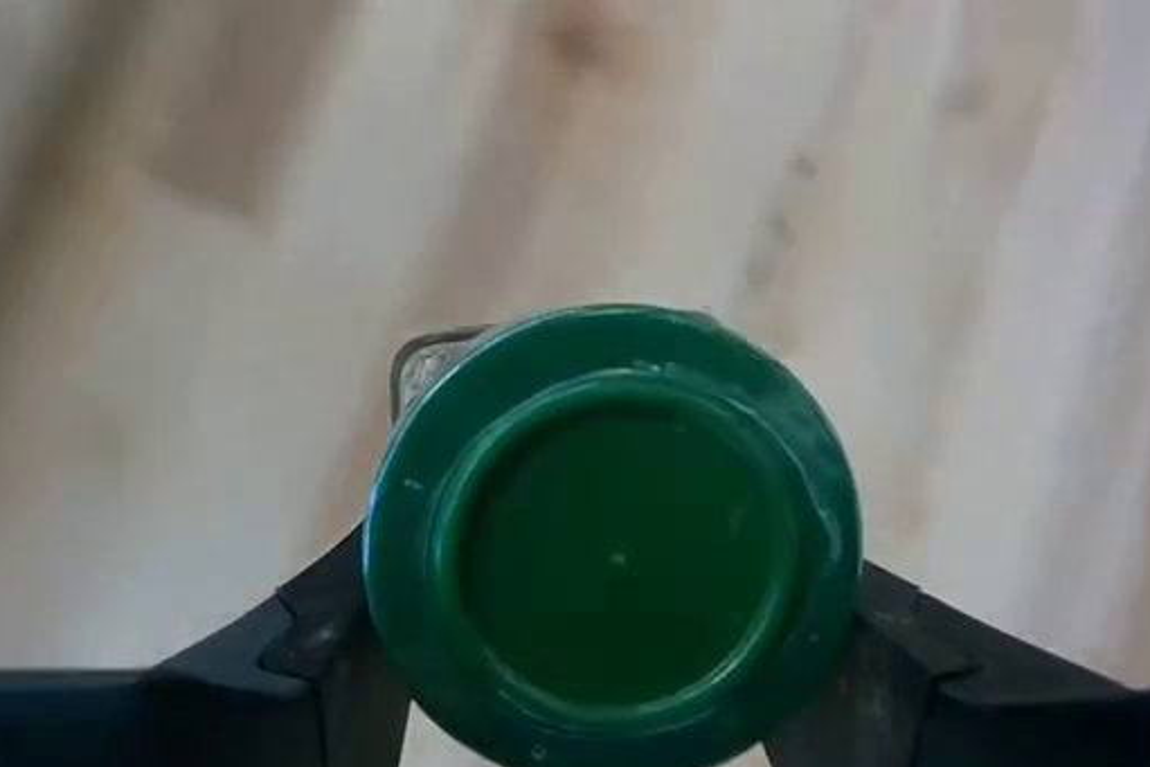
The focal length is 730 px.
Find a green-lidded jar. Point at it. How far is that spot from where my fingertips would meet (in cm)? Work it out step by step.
Where the fingertips would meet: at (567, 538), depth ≈ 11.0 cm
Green-lidded jar: at (613, 525), depth ≈ 7.1 cm
Ahead = object depth - fingertip depth = 7.1 - 11.0 = -3.9 cm
Right of the fingertips ≈ 0.1 cm
Down from the fingertips ≈ -0.8 cm
Distance = sqrt(ahead^2 + right^2 + down^2) = sqrt((-3.9)^2 + 0.1^2 + (-0.8)^2) = 4.0 cm
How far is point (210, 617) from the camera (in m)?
0.245
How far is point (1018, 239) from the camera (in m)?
0.280
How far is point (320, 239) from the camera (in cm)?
25.2
